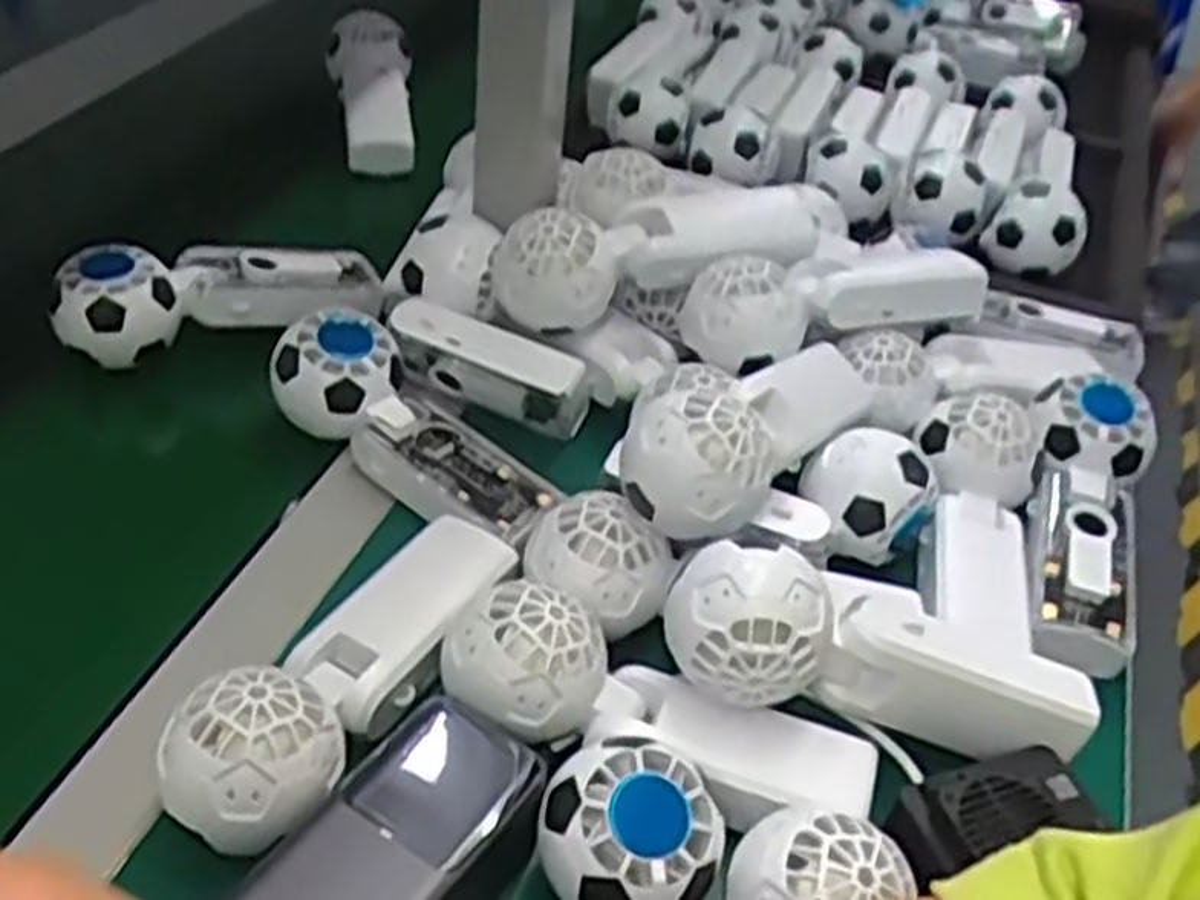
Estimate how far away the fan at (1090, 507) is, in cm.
56.6
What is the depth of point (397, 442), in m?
0.542
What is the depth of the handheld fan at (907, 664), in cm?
45.9
